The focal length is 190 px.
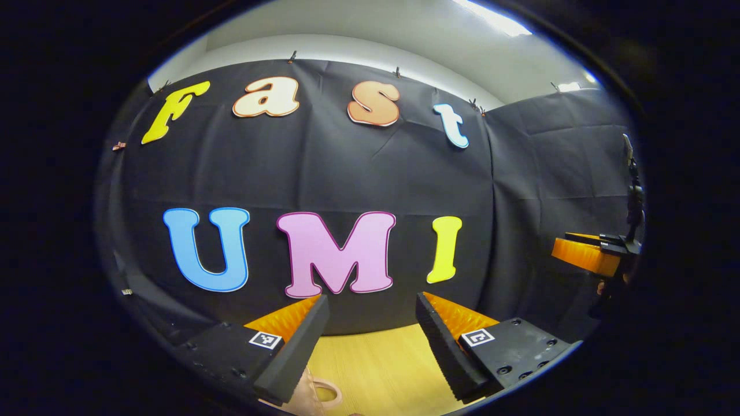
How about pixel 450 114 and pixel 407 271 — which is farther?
pixel 450 114

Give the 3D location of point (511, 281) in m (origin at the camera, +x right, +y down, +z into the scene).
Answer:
(0.731, 0.417, 0.724)

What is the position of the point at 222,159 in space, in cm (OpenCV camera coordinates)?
(-47.9, -18.7, 42.1)

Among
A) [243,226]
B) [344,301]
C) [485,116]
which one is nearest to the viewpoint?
[243,226]

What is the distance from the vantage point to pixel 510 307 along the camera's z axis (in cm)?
67.9

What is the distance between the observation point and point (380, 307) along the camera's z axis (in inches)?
23.90

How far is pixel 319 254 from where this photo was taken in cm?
52.2

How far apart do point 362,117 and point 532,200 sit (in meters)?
0.926

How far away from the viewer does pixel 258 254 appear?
18.31 inches

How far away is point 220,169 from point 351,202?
45.2cm

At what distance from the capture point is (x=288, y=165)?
0.506 metres

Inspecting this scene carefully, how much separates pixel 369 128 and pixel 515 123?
1.048 metres

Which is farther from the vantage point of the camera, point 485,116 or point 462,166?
point 485,116

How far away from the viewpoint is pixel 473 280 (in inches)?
31.60

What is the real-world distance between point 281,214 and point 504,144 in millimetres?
1255

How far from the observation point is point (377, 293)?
0.596 m

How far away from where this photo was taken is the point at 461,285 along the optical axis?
76.6cm
